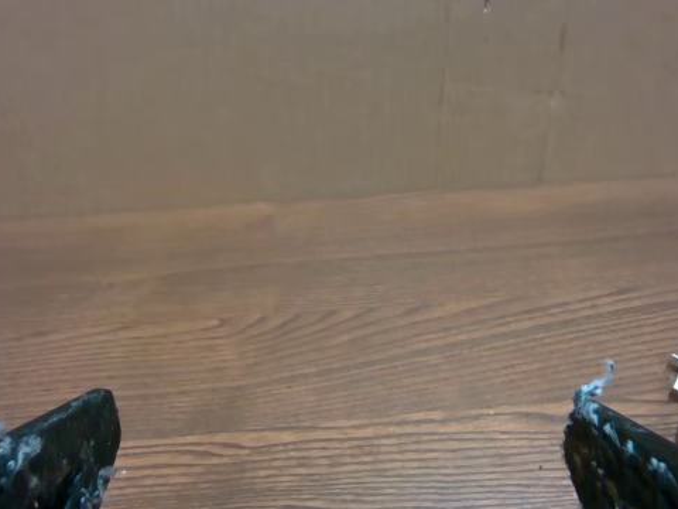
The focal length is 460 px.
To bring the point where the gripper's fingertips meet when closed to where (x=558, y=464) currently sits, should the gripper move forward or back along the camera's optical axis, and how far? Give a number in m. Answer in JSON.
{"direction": "forward", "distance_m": 0.169}

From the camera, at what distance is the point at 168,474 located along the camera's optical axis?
27.4cm

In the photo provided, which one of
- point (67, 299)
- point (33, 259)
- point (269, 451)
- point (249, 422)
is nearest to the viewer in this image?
point (269, 451)

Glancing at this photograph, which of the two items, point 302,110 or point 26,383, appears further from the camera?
point 302,110

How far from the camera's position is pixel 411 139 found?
1.953 ft

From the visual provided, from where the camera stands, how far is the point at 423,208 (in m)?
0.58

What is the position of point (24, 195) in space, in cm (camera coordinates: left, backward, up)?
(41.3, -60.7, 7.7)

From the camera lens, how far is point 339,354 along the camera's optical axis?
0.35m

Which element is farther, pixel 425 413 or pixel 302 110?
pixel 302 110

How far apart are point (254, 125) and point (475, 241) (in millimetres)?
304

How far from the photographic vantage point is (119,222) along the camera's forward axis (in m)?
0.59

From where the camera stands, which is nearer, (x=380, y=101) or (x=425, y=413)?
(x=425, y=413)

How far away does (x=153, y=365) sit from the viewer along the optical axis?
356 mm

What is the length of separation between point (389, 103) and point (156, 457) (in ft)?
1.51

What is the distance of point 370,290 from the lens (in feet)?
1.40

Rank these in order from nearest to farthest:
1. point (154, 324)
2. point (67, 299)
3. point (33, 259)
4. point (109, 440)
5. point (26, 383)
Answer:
1. point (109, 440)
2. point (26, 383)
3. point (154, 324)
4. point (67, 299)
5. point (33, 259)

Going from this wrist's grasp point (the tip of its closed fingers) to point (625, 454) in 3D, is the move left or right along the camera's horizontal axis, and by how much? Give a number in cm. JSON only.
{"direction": "right", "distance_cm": 4.7}

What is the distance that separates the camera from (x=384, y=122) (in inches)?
22.93

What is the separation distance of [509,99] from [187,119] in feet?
1.33

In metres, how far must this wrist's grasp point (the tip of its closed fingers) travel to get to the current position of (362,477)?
0.20

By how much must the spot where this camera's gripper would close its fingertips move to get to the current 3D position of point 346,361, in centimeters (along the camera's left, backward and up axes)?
(-0.5, -25.3, -4.7)

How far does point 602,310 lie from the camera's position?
0.38 m

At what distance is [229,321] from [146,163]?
0.30 meters

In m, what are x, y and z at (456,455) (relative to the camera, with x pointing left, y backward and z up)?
(-0.071, -0.273, -0.121)

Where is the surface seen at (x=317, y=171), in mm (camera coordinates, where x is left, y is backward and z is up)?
(29, -610, 110)

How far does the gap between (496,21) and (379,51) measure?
14.1 centimetres

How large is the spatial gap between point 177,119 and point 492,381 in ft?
1.54
